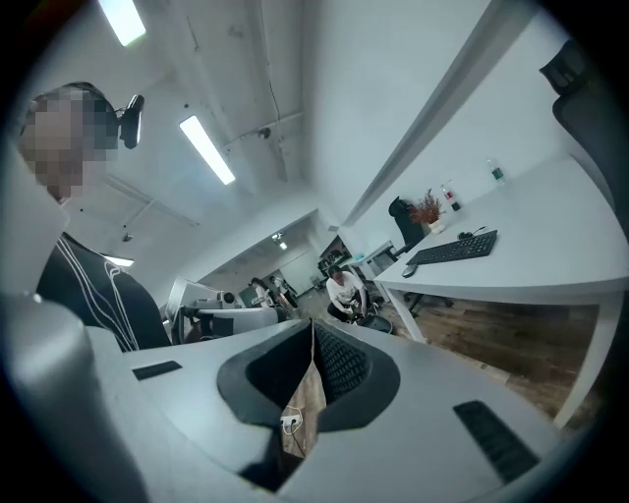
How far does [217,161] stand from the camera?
159.9 centimetres

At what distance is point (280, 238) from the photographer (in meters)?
4.896

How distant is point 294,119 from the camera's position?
1863mm

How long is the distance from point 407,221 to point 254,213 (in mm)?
2962

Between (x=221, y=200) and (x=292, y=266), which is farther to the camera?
(x=292, y=266)

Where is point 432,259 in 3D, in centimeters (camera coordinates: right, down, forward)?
(49.1, 4.5, 51.0)

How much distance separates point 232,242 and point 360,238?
2759 millimetres

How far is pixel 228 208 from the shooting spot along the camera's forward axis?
10.277 ft

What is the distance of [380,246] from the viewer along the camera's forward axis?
210.1cm

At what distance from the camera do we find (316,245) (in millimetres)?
4879

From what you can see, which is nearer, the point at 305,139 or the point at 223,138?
the point at 223,138

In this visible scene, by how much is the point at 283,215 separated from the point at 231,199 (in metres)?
1.331

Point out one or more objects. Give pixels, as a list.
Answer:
- keyboard (452, 249)

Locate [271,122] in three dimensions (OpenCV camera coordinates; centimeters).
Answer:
(-60.1, -185.4, 173.8)

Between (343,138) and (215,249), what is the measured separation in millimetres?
3221

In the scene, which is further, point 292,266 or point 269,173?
point 292,266

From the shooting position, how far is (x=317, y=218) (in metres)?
3.838

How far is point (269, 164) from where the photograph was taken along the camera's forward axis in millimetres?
2711
